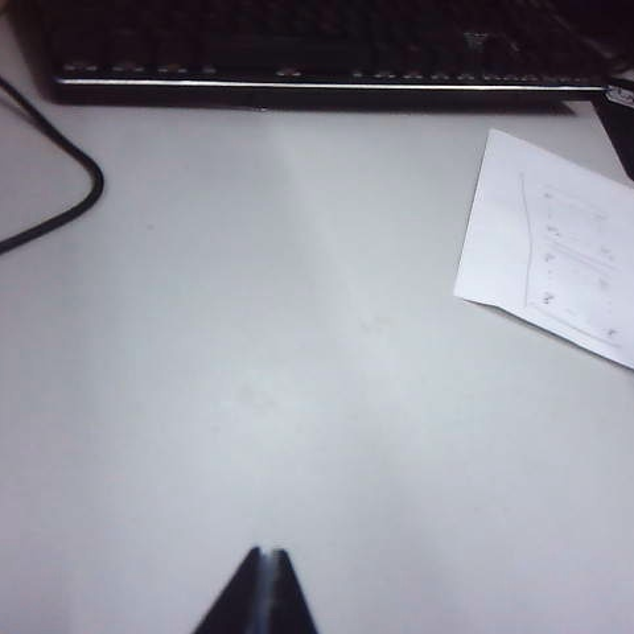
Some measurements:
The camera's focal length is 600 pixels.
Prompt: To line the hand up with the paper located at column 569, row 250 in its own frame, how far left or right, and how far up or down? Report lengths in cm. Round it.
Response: Right: 15 centimeters, then down: 6 centimeters.

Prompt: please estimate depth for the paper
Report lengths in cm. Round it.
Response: 36 centimeters.

